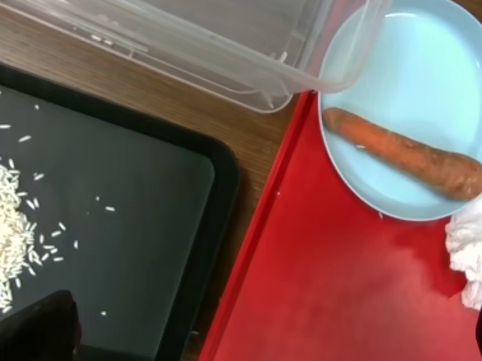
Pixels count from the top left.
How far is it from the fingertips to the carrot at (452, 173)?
0.264 m.
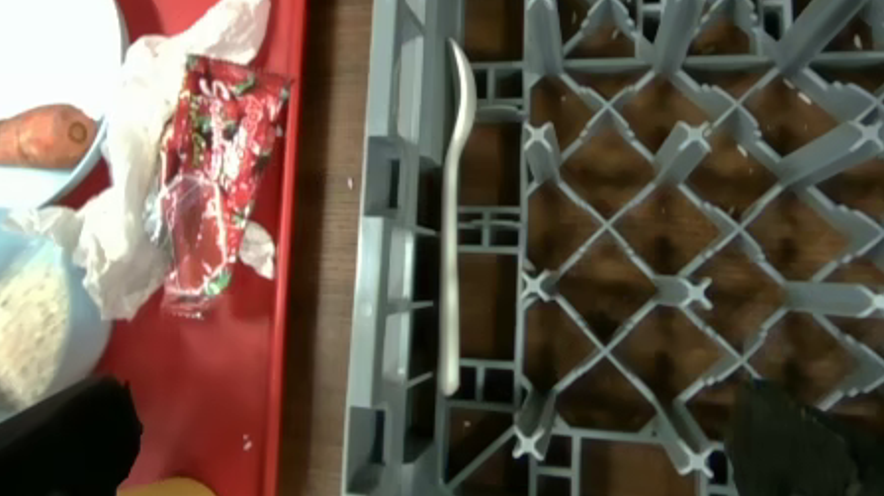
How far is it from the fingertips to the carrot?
0.329 m.
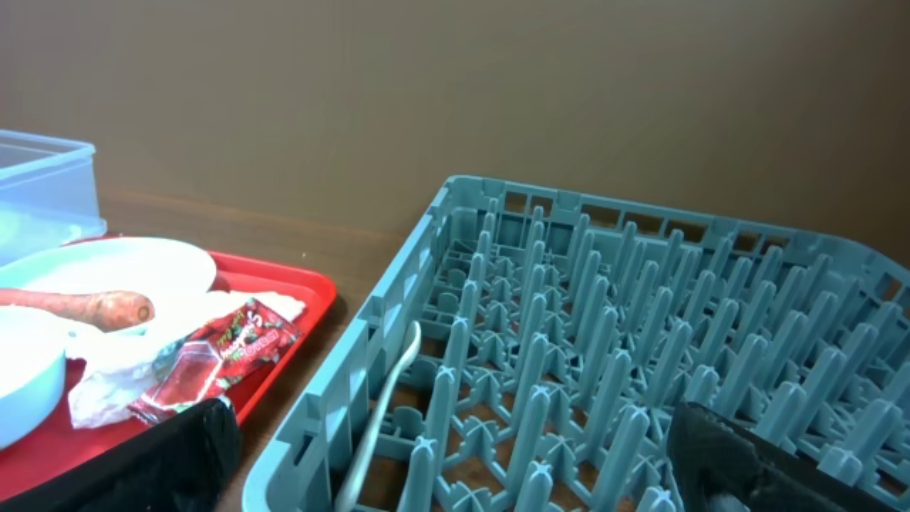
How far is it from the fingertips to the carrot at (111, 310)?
0.374 m.
